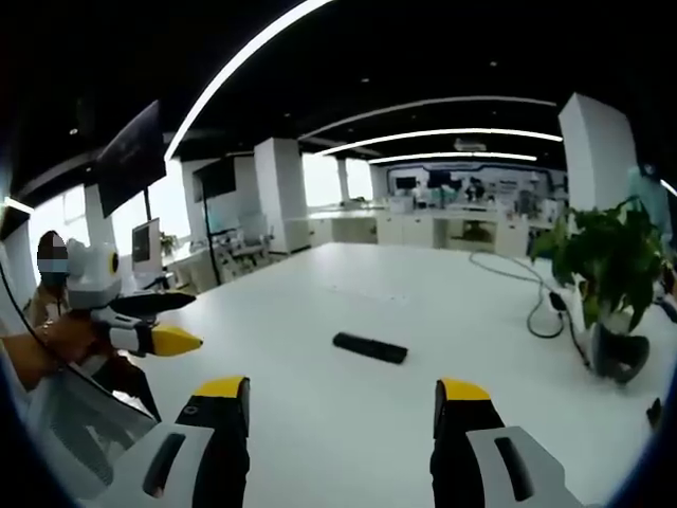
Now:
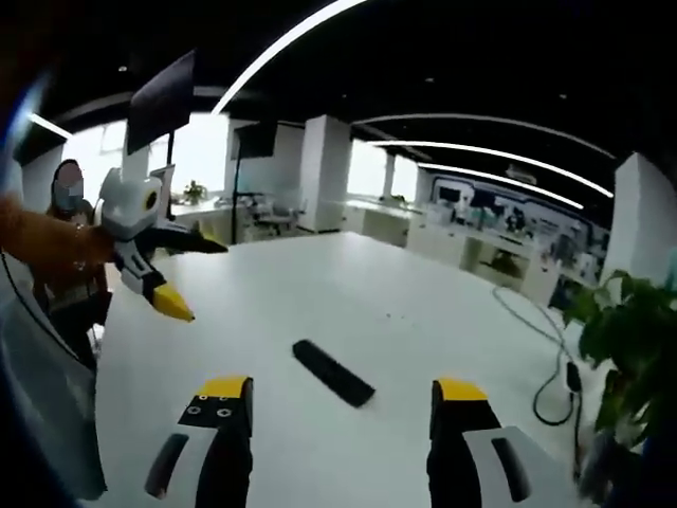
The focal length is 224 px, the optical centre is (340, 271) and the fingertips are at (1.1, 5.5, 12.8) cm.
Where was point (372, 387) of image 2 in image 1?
[404, 348]
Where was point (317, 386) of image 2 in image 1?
[360, 360]
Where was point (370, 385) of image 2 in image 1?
[402, 346]
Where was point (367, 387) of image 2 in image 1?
[400, 349]
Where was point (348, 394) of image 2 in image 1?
[387, 356]
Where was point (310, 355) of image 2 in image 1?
[348, 341]
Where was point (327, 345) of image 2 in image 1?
[355, 332]
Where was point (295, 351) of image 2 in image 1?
[336, 342]
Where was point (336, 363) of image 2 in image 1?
[369, 340]
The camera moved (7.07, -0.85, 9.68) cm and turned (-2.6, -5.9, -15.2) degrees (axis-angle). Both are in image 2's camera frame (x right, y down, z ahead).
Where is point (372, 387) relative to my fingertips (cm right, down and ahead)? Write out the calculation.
Same point in image 1: (404, 348)
Lens distortion: small
Without the rotation = (404, 348) rotated by (2.6, 5.9, 15.2) degrees = (406, 356)
Parallax in x = 406 - 372 = 34 px
Pixels from centre = 406 - 340 = 66 px
Depth = (focal length * move right - pixels from centre * move ahead) / parallax = (224 * 7.07 - 66 * 9.68) / 34 = (1583.68 - 638.88) / 34 = 944.8 / 34 = 27.8 cm
Right of the camera ≈ 4.4 cm
Down from the camera ≈ 16.1 cm
Offset = (right, down, depth) - fingertips = (4.4, 16.1, 27.8) - (1.1, 5.5, 12.8) = (3.3, 10.6, 15.0) cm
If I closed now, would that point be between the fingertips? no
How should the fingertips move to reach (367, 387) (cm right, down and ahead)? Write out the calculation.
Same point in image 1: (400, 349)
Lens distortion: small
Without the rotation = (400, 349) rotated by (2.6, 5.9, 15.2) degrees = (402, 356)
Parallax in x = 402 - 367 = 35 px
Pixels from centre = 402 - 340 = 62 px
Depth = (focal length * move right - pixels from centre * move ahead) / parallax = (224 * 7.07 - 62 * 9.68) / 35 = (1583.68 - 600.16) / 35 = 983.52 / 35 = 28.1 cm
Right of the camera ≈ 3.7 cm
Down from the camera ≈ 16.2 cm
Offset = (right, down, depth) - fingertips = (3.7, 16.2, 28.1) - (1.1, 5.5, 12.8) = (2.6, 10.7, 15.3) cm
If I closed now, would that point be between the fingertips? no
